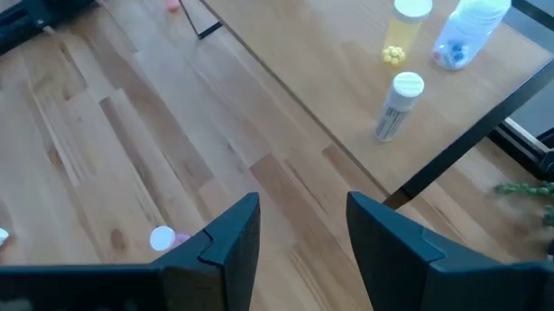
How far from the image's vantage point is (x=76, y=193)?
0.420 metres

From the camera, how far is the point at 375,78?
262mm

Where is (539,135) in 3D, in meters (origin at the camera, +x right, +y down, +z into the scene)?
(0.337, -0.026, 0.368)

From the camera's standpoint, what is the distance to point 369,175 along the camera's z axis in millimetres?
236

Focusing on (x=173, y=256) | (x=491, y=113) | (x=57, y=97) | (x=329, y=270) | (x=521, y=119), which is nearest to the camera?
(x=173, y=256)

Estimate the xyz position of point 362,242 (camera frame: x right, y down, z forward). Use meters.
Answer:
(0.026, 0.027, 0.090)

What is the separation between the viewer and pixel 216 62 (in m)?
0.476

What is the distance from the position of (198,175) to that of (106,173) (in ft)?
0.461

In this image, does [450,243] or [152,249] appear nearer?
[450,243]

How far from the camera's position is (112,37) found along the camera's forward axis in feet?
1.713

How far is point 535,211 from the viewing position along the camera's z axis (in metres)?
0.345

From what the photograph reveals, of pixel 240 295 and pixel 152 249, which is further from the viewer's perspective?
pixel 152 249

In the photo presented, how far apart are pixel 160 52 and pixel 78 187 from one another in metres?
0.251

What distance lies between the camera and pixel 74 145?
45.0cm

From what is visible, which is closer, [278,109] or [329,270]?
[329,270]

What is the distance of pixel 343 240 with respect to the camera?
14.18 inches

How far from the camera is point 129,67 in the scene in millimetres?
493

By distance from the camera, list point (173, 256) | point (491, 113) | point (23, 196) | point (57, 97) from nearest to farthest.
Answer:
1. point (173, 256)
2. point (491, 113)
3. point (23, 196)
4. point (57, 97)

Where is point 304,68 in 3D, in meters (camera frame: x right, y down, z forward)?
(0.026, -0.082, 0.274)

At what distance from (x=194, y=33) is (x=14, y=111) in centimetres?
32.6

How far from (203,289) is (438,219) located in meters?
0.379

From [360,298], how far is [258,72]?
1.135 ft

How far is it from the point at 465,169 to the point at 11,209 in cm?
63.3
